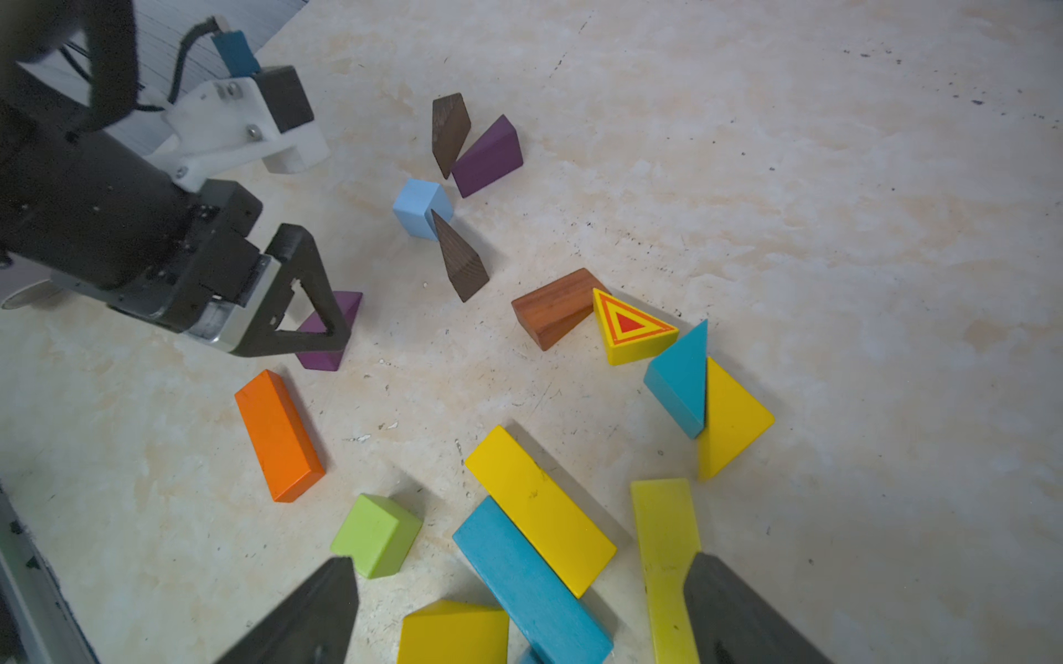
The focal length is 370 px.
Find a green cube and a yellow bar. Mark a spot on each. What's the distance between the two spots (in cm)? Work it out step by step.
Green cube: pixel (377, 534), depth ≈ 19.3 cm
Yellow bar: pixel (537, 509), depth ≈ 19.7 cm
Offset across the image ≈ 8.4 cm
Depth offset = 19.7 - 19.3 = 0.4 cm
Total distance = sqrt(offset across the image^2 + depth offset^2) = sqrt(8.4^2 + 0.4^2) = 8.4 cm
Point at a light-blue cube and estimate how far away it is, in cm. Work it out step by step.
Location: (419, 206)
Edge pixels: (408, 233), (439, 184)
Size in the image = sqrt((439 - 408)^2 + (233 - 184)^2) = 58 px
Actual size ≈ 4.4 cm
Distance from the camera = focal length * actual size / size in the image = 370 * 4.4 / 58 = 28.1 cm
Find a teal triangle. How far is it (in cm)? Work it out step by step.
Location: (681, 379)
Edge pixels: (644, 379), (706, 379)
Size in the image = 706 - 644 = 62 px
Actual size ≈ 3.2 cm
Distance from the camera = focal length * actual size / size in the image = 370 * 3.2 / 62 = 19.1 cm
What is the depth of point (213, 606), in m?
0.226
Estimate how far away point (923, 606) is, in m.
0.163
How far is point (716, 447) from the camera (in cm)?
17.8
